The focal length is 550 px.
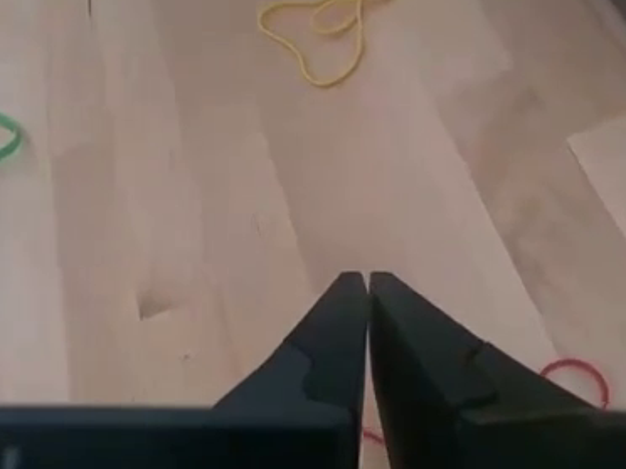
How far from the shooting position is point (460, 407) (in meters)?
0.062

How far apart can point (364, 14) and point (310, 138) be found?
88mm

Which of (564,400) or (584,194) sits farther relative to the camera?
(584,194)

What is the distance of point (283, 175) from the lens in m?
0.300

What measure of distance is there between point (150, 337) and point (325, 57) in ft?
0.613

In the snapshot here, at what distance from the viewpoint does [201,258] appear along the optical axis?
0.296 metres

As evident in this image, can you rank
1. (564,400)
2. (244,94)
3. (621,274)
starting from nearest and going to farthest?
1. (564,400)
2. (621,274)
3. (244,94)

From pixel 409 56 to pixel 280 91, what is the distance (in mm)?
77

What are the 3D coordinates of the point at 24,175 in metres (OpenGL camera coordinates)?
(-0.190, 0.039, -0.354)

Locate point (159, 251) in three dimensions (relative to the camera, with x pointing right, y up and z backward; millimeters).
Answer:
(-86, -9, -305)

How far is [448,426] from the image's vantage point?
0.066 m

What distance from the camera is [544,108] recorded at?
272 millimetres

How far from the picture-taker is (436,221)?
0.268 m

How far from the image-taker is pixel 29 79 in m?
0.387

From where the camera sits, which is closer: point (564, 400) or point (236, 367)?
point (564, 400)

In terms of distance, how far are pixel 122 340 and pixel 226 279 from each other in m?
0.065

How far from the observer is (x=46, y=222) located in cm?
33.5

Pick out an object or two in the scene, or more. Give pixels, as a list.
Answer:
- red band [576, 380]
